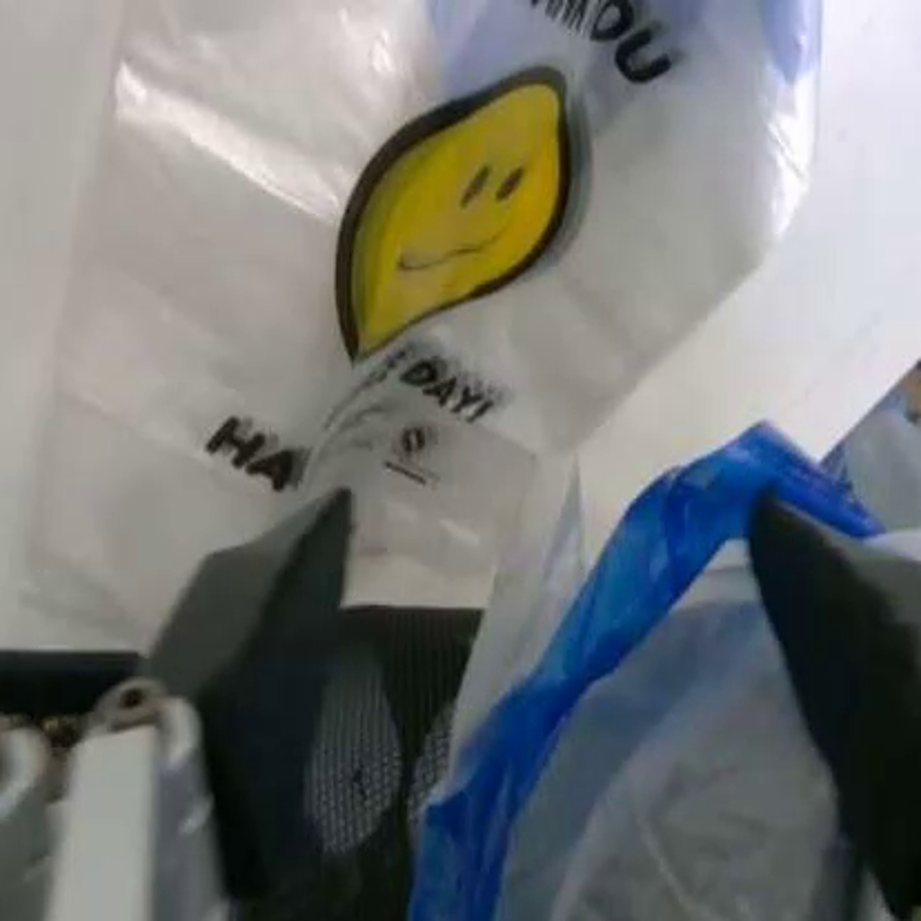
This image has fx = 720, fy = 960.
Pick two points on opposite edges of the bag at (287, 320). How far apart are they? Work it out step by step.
Actual span ≈ 29.0 cm
Edges: (63, 320), (697, 320)
Apparent span = 697 - 63 = 634 px
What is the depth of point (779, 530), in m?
0.122
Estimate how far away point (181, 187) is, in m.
0.245
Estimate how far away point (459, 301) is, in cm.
37.0
